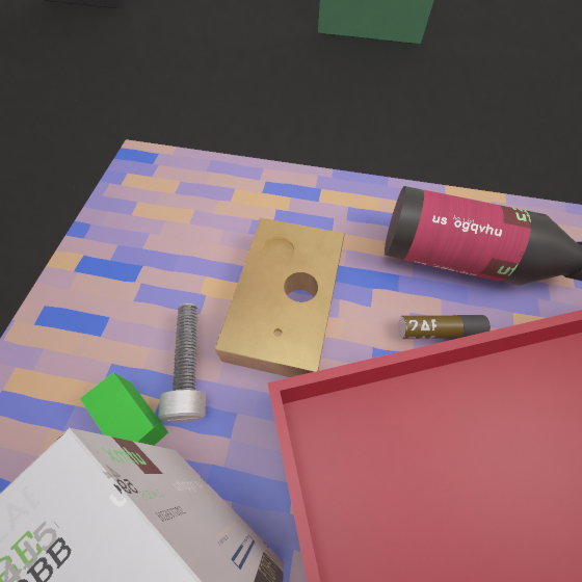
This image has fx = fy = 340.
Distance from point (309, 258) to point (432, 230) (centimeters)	9.7
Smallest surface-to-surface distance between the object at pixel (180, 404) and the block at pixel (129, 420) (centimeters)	0.3
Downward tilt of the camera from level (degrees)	62
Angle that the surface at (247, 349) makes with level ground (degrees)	0
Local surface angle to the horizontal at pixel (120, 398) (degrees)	0
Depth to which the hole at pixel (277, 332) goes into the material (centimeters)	0.5
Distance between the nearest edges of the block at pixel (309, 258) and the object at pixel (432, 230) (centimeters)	3.8
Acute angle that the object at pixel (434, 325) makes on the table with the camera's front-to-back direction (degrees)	89
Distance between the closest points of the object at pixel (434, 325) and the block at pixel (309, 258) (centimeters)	5.7
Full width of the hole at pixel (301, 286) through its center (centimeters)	2.7
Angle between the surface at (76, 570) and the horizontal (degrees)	0
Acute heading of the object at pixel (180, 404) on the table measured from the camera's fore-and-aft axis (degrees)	6
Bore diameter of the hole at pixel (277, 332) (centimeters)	0.6
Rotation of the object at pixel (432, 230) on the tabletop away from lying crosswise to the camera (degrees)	16
